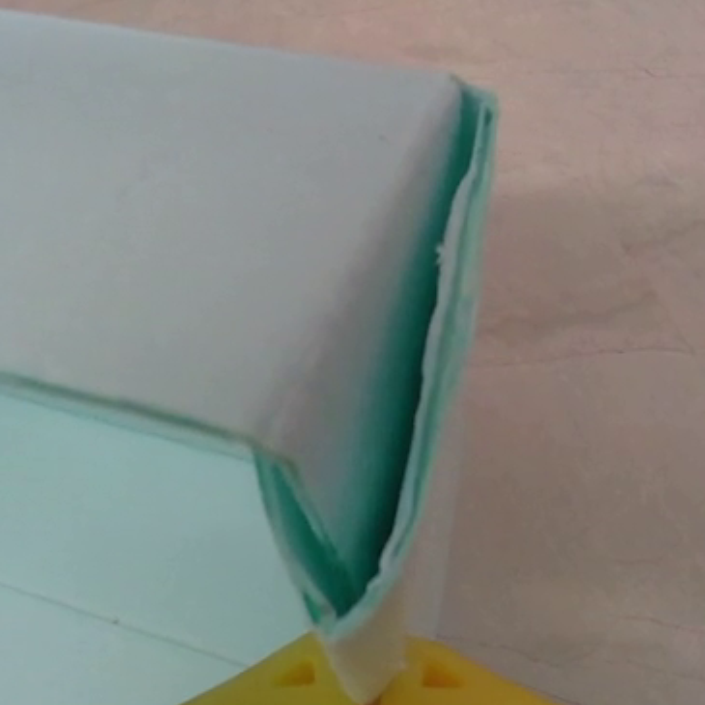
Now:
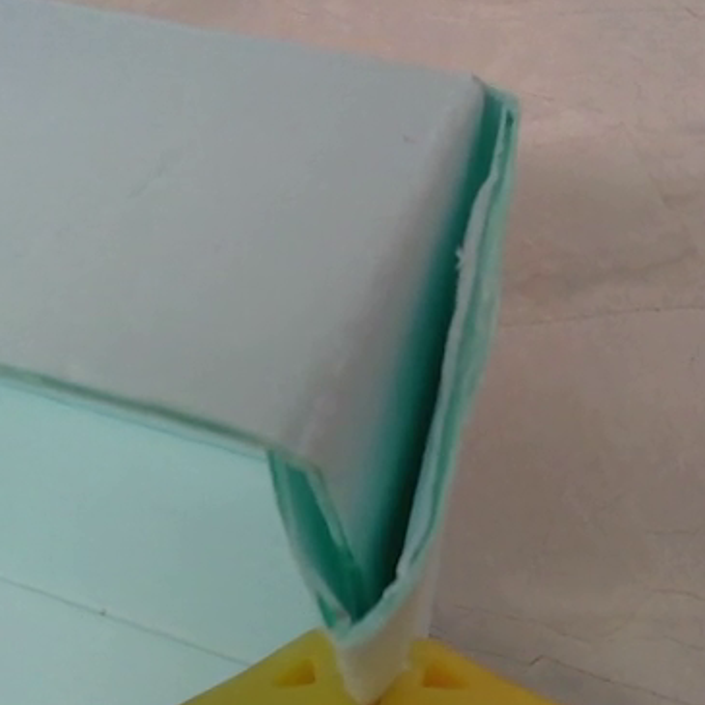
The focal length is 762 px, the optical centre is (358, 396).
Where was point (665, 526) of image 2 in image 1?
[629, 556]
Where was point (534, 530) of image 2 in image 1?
[506, 561]
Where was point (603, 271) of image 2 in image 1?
[569, 315]
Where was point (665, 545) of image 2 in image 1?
[630, 574]
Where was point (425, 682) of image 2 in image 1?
on the gripper
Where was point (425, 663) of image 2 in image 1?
on the gripper
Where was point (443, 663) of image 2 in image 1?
on the gripper
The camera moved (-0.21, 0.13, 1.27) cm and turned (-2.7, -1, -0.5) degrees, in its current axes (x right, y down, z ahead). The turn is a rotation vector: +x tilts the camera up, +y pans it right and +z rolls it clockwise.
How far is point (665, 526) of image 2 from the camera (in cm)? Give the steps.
Same point in image 1: (629, 556)
Lens distortion: small
With the camera's turn undone = (629, 556) rotated by (2.7, 1, 0.5) degrees = (640, 522)
Parallax in x = 640 − 665 = -25 px
Pixels from centre = 640 − 358 = 282 px
Depth = (focal length × move right − pixels from centre × move ahead) / parallax = (762 × (-0.21) − 282 × 1.27) / (-25) = (-160.02 − 358.14) / (-25) = -518.16 / (-25) = 20.7 cm
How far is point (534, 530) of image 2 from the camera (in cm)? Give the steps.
Same point in image 1: (506, 561)
Lens distortion: small
With the camera's turn undone = (506, 561) rotated by (2.7, 1, 0.5) degrees = (517, 526)
Parallax in x = 517 − 534 = -17 px
Pixels from centre = 517 − 358 = 159 px
Depth = (focal length × move right − pixels from centre × move ahead) / parallax = (762 × (-0.21) − 159 × 1.27) / (-17) = (-160.02 − 201.93) / (-17) = -361.95 / (-17) = 21.3 cm
